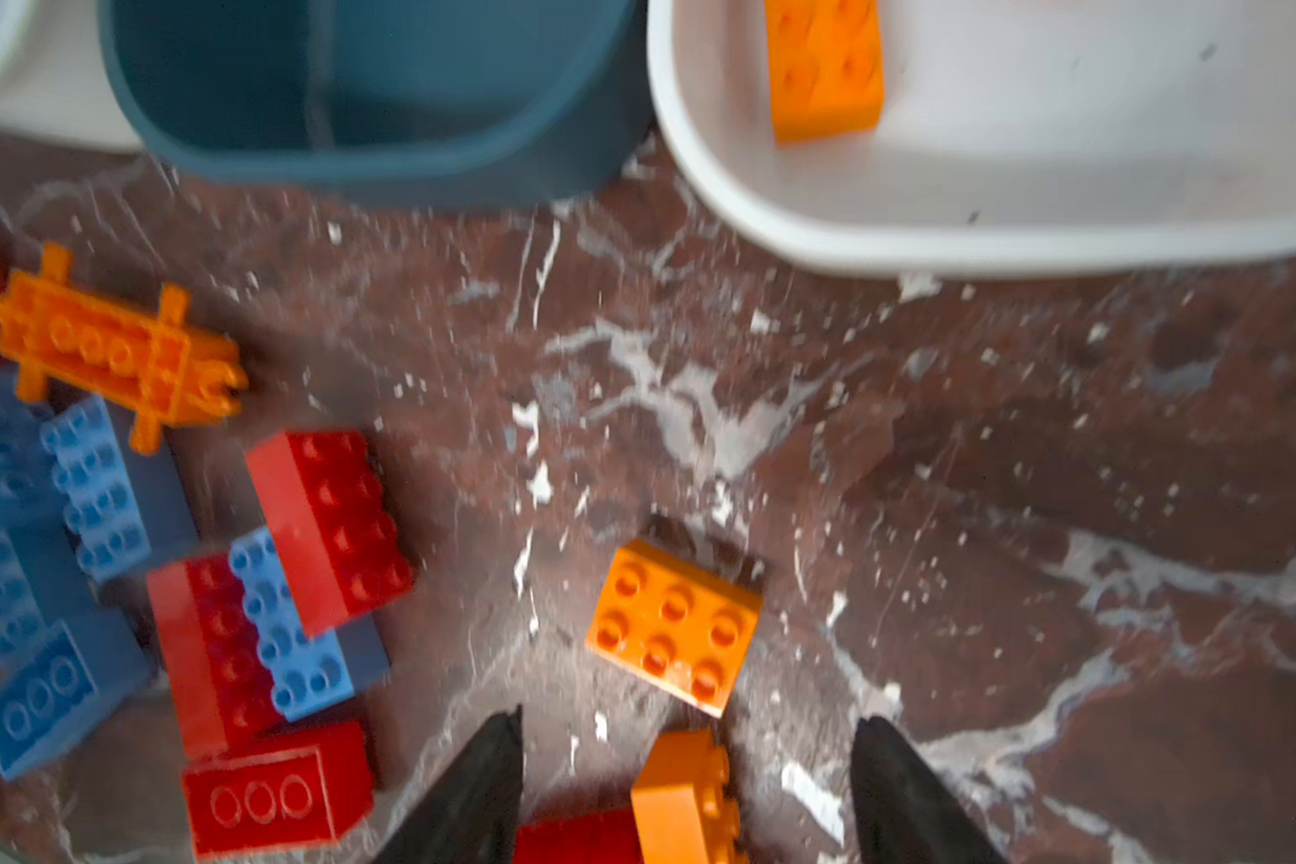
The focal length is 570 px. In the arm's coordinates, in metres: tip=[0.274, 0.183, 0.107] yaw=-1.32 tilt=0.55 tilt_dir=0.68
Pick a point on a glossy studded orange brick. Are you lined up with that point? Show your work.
Glossy studded orange brick: pixel (826, 59)
Going straight down, the gripper lands at: (738, 601)
Offset right in the picture ~ 0.027 m
Offset up in the picture ~ 0.147 m
Picture right, in the arm's axes = (cos(yaw), sin(yaw)) = (cos(-1.32), sin(-1.32)) = (0.248, -0.969)
Picture up, in the arm's axes = (-sin(yaw), cos(yaw)) = (0.969, 0.248)
Move = offset right * picture right + offset up * picture up = 0.027 * (0.248, -0.969) + 0.147 * (0.969, 0.248) = (0.149, 0.010) m
Target = tip + move = (0.274, 0.183) + (0.149, 0.010) = (0.423, 0.193) m
Distance to move = sqrt(0.149**2 + 0.010**2) = 0.149 m
Lined up (within 0.02 m)? 0.149 >= 0.02, so no
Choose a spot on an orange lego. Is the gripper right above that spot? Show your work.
Orange lego: pixel (674, 620)
Going straight down, the gripper lands at: (738, 601)
Offset right in the picture ~ -0.019 m
Offset up in the picture ~ -0.005 m
Picture right, in the arm's axes = (cos(yaw), sin(yaw)) = (cos(-1.32), sin(-1.32)) = (0.248, -0.969)
Picture up, in the arm's axes = (-sin(yaw), cos(yaw)) = (0.969, 0.248)
Move = offset right * picture right + offset up * picture up = -0.019 * (0.248, -0.969) + (-0.005) * (0.969, 0.248) = (-0.010, 0.017) m
Target = tip + move = (0.274, 0.183) + (-0.010, 0.017) = (0.264, 0.200) m
Distance to move = sqrt((-0.010)**2 + 0.017**2) = 0.01972 m
Lined up (within 0.02 m)? 0.01972 < 0.02, so yes
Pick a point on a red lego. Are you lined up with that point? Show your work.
Red lego: pixel (348, 568)
Going straight down, the gripper lands at: (738, 601)
Offset right in the picture ~ -0.132 m
Offset up in the picture ~ 0.006 m
Picture right, in the arm's axes = (cos(yaw), sin(yaw)) = (cos(-1.32), sin(-1.32)) = (0.248, -0.969)
Picture up, in the arm's axes = (-sin(yaw), cos(yaw)) = (0.969, 0.248)
Move = offset right * picture right + offset up * picture up = -0.132 * (0.248, -0.969) + 0.006 * (0.969, 0.248) = (-0.027, 0.129) m
Target = tip + move = (0.274, 0.183) + (-0.027, 0.129) = (0.247, 0.312) m
Distance to move = sqrt((-0.027)**2 + 0.129**2) = 0.132 m
Lined up (within 0.02 m)? 0.132 >= 0.02, so no
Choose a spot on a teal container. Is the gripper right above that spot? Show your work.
Teal container: pixel (393, 56)
Going straight down, the gripper lands at: (738, 601)
Offset right in the picture ~ -0.130 m
Offset up in the picture ~ 0.182 m
Picture right, in the arm's axes = (cos(yaw), sin(yaw)) = (cos(-1.32), sin(-1.32)) = (0.248, -0.969)
Picture up, in the arm's axes = (-sin(yaw), cos(yaw)) = (0.969, 0.248)
Move = offset right * picture right + offset up * picture up = -0.130 * (0.248, -0.969) + 0.182 * (0.969, 0.248) = (0.144, 0.171) m
Target = tip + move = (0.274, 0.183) + (0.144, 0.171) = (0.418, 0.354) m
Distance to move = sqrt(0.144**2 + 0.171**2) = 0.224 m
Lined up (within 0.02 m)? 0.224 >= 0.02, so no
